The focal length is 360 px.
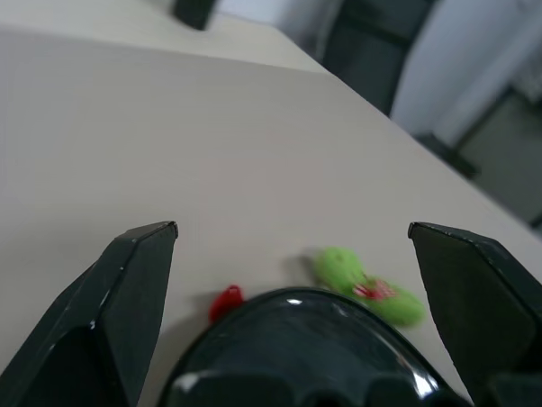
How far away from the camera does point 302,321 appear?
196 millimetres

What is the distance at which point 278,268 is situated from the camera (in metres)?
0.250

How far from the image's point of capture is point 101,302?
60mm

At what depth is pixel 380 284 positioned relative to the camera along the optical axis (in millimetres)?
243

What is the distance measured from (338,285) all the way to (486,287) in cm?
17.4

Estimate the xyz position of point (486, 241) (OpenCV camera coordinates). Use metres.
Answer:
(0.047, 0.008, 0.077)

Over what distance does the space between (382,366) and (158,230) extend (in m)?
0.168

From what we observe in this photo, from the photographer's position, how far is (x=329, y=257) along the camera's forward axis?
0.838 feet

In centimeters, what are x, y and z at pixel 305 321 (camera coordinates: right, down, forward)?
(1.9, 6.5, 19.7)

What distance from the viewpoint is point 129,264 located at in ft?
0.226

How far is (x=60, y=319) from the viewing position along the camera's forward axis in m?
0.059

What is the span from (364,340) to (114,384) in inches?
6.78

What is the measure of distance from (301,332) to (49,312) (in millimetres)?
150

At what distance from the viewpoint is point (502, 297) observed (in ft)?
0.218

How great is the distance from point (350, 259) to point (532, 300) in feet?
0.644

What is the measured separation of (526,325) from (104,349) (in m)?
0.073

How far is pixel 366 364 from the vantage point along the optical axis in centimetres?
19.8

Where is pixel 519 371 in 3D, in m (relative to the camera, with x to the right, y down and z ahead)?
(0.044, 0.030, 0.063)
